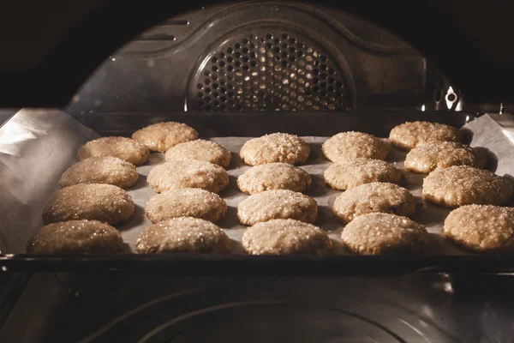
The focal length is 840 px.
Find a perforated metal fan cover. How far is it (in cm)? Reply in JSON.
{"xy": [266, 75], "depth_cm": 81.3}
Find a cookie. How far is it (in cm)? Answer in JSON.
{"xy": [76, 238], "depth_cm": 68.6}
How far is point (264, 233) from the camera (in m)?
0.69
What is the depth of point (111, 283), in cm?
69.2
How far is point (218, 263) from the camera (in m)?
0.60
